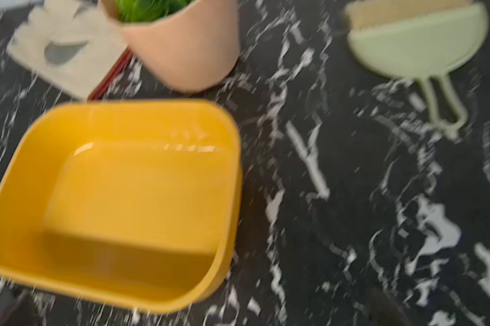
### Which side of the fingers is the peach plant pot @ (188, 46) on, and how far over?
2.1 cm to the left.

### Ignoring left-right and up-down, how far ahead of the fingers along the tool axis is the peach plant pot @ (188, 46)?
Approx. 25.2 cm.

